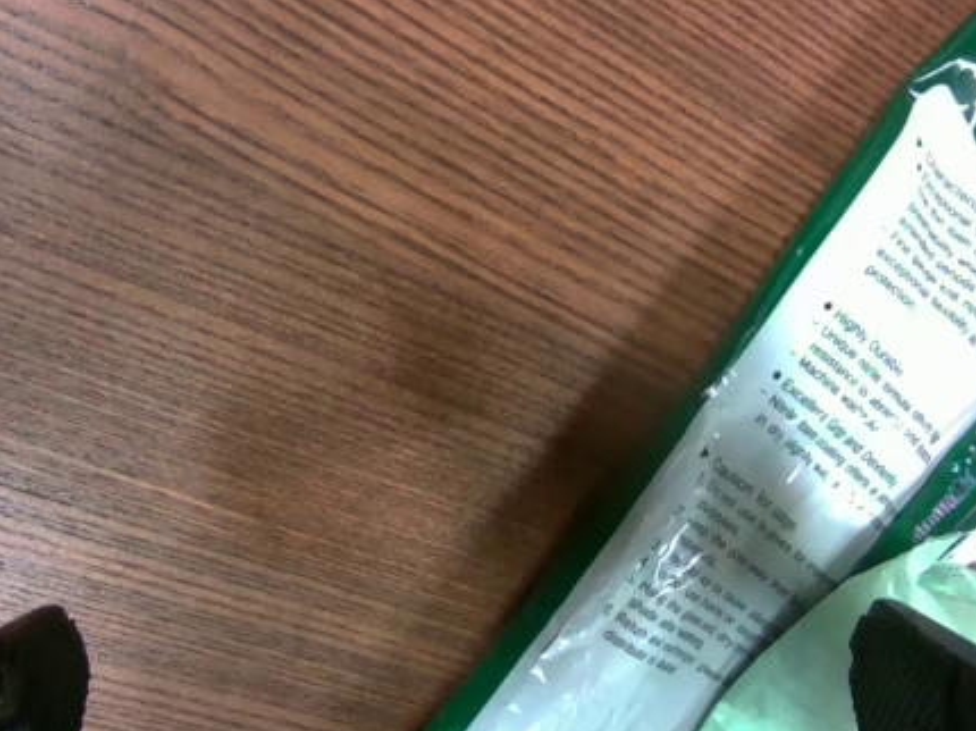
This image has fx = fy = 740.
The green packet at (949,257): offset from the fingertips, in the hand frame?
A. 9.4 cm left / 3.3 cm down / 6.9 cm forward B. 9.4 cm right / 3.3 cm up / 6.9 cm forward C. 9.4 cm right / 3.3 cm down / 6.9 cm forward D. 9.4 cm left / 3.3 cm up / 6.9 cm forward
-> B. 9.4 cm right / 3.3 cm up / 6.9 cm forward
